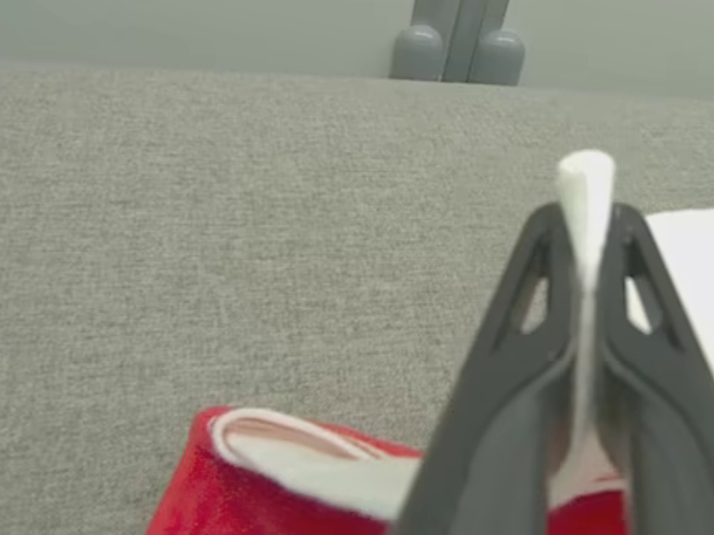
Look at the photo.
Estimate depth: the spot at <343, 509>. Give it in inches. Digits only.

7.2

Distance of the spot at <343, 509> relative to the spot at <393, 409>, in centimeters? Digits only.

3.5

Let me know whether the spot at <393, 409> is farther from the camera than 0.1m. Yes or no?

yes

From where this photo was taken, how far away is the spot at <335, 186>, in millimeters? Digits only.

276

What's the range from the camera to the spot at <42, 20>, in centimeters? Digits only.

59.9

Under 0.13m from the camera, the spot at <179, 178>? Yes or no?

no

